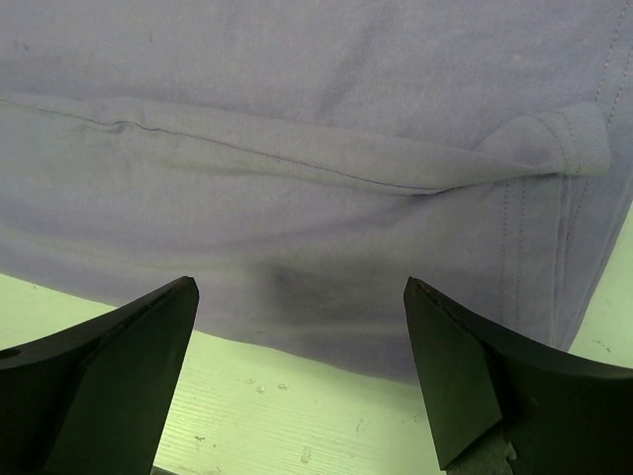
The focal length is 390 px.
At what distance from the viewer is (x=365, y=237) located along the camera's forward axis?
0.185 m

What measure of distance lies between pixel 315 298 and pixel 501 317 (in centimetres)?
9.1

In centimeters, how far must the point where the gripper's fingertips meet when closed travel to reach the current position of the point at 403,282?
6.2

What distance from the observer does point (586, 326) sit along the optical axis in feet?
0.555

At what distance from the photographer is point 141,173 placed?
0.210 meters

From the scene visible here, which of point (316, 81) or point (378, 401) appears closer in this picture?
point (316, 81)

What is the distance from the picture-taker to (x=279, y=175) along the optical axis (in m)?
0.188

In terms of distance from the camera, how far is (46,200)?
0.236 metres

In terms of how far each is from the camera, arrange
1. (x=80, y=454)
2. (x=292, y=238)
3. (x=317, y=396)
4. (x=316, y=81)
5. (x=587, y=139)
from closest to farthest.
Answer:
(x=80, y=454) → (x=587, y=139) → (x=316, y=81) → (x=292, y=238) → (x=317, y=396)

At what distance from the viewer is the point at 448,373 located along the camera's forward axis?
102 millimetres

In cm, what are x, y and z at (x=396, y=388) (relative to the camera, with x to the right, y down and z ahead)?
(4.3, 7.8, 20.9)

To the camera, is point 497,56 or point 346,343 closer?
point 497,56

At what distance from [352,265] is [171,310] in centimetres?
9.5

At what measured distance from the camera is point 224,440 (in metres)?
0.262

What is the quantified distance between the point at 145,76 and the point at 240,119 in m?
0.055

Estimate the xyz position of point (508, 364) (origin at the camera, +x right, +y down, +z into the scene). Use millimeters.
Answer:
(36, 23, 71)

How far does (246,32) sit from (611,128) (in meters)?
0.153

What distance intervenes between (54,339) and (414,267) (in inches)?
5.67

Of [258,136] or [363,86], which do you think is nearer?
[363,86]

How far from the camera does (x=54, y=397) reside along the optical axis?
0.225 ft

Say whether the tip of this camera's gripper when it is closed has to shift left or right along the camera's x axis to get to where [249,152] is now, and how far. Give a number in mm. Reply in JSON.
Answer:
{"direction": "left", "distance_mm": 26}

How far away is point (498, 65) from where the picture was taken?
0.148 metres

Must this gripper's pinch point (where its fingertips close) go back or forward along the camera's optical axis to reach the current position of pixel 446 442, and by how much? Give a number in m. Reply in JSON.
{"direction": "back", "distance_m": 0.046}

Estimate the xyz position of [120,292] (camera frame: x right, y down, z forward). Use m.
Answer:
(-0.125, 0.031, 0.244)

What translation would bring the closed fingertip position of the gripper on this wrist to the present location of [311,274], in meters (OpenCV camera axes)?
(0.003, -0.001, 0.051)

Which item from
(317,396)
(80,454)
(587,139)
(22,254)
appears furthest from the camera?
(22,254)

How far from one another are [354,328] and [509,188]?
100 mm
